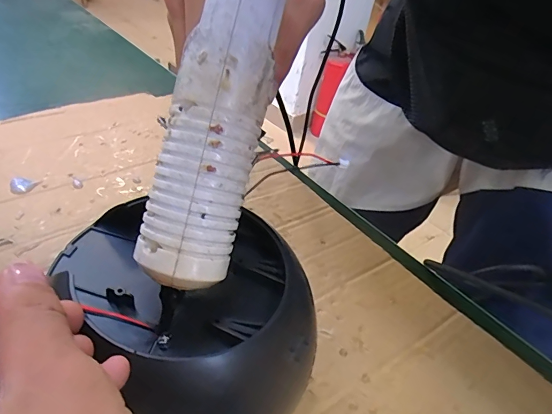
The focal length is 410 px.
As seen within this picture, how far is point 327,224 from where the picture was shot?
354 millimetres

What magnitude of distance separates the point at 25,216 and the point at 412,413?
0.296 m

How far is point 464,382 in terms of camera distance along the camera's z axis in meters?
0.259

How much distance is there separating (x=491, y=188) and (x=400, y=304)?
0.217 meters

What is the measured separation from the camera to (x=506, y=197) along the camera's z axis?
428mm

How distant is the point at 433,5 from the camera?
0.369m

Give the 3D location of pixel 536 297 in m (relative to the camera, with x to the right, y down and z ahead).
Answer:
(0.229, 0.080, 0.390)

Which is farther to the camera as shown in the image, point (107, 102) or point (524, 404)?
point (107, 102)

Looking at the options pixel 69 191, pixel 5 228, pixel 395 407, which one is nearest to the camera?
pixel 395 407

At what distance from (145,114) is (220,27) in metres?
0.326

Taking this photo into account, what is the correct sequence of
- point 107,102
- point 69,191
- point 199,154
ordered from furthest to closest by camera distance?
point 107,102
point 69,191
point 199,154

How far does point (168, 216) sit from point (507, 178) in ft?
1.218

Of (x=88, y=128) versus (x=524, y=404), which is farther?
(x=88, y=128)

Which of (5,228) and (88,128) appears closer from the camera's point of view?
(5,228)

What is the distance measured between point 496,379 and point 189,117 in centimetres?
24.4

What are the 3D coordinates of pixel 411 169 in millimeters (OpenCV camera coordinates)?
(156, -44, 490)

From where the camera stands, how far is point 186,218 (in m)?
0.148

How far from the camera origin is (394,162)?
0.493 m

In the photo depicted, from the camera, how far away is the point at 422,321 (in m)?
0.291

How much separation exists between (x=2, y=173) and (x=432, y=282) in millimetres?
373

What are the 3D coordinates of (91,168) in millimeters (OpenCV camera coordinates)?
(-172, -36, 361)

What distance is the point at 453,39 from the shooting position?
36.5 centimetres

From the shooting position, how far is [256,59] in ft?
0.492
